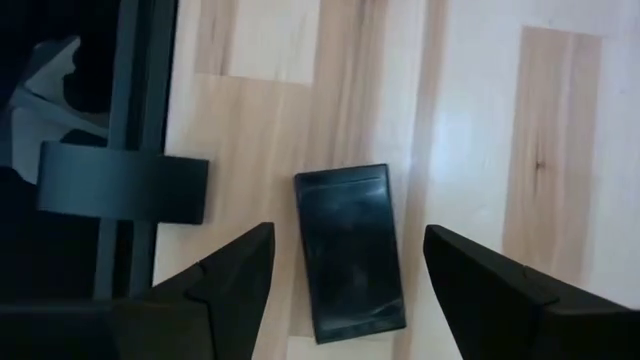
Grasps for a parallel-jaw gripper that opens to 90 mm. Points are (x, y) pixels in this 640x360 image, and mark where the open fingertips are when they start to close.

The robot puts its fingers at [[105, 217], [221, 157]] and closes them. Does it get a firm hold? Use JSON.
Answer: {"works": false, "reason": "finger_hits_object"}

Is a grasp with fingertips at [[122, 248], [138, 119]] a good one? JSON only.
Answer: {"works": true}

